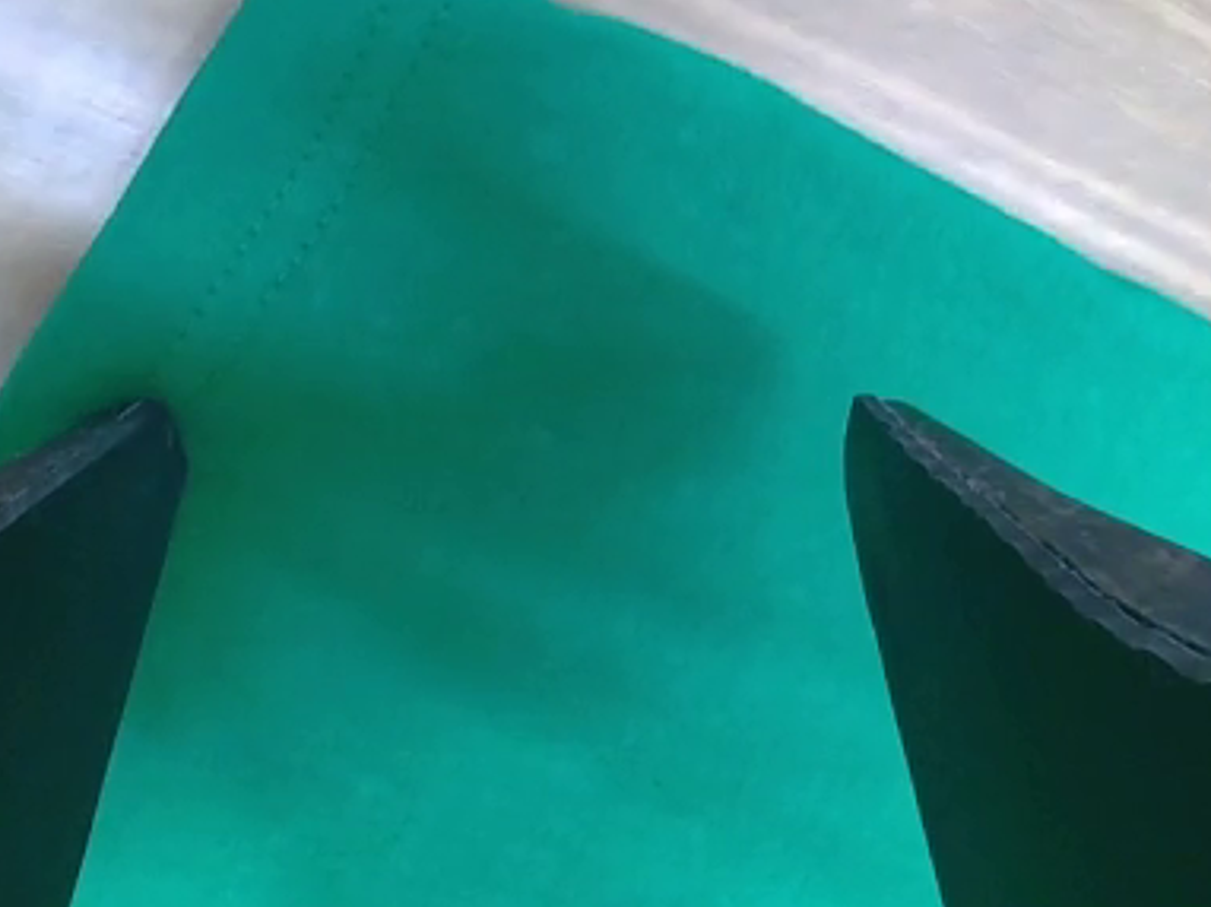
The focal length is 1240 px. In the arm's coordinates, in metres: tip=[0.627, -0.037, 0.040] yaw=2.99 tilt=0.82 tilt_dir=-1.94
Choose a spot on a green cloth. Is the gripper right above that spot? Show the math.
Green cloth: at (508, 302)
Spot straight below the gripper: (490, 403)
Error right in the picture ≈ 0.002 m
Error up in the picture ≈ 0.013 m
Picture right, in the arm's axes = (cos(yaw), sin(yaw)) = (cos(2.99), sin(2.99)) = (-0.989, 0.151)
Picture up, in the arm's axes = (-sin(yaw), cos(yaw)) = (-0.151, -0.989)
Move = error right × picture right + error up × picture up = 0.002 × (-0.989, 0.151) + 0.013 × (-0.151, -0.989) = (-0.004, -0.013) m
Target = tip + move = (0.627, -0.037) + (-0.004, -0.013) = (0.623, -0.050) m
Distance to move = √((-0.004)² + (-0.013)²) = 0.014 m
Lined up (within 0.02 m)? 0.014 < 0.02, so yes
